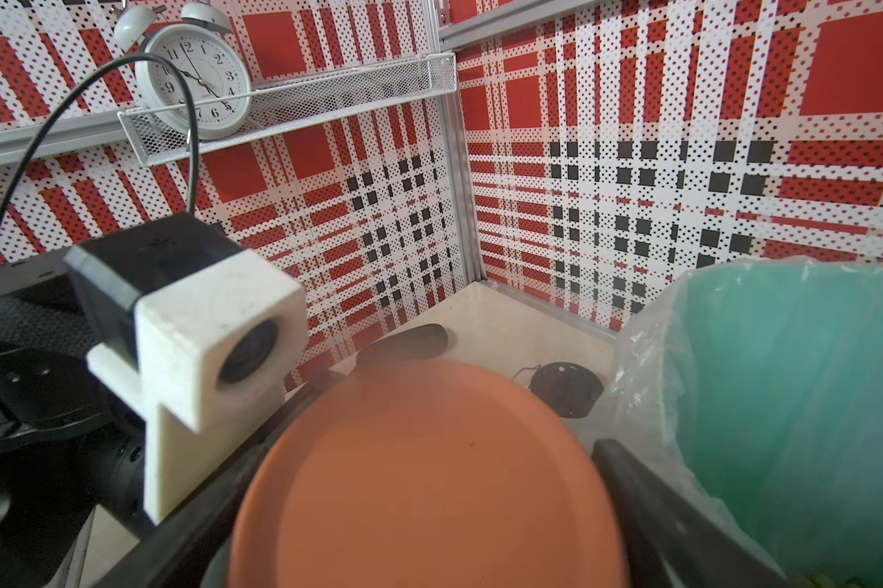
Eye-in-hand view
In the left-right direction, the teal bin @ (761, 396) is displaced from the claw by 224 millimetres right.
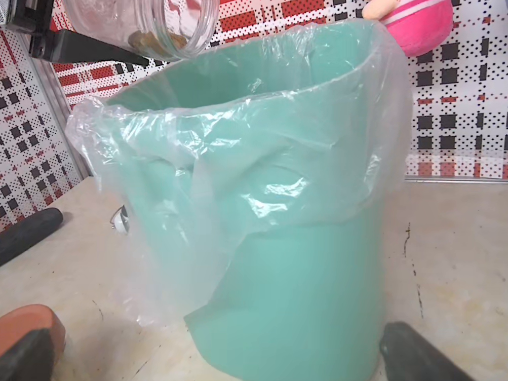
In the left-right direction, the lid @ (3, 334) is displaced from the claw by 186 millimetres left.
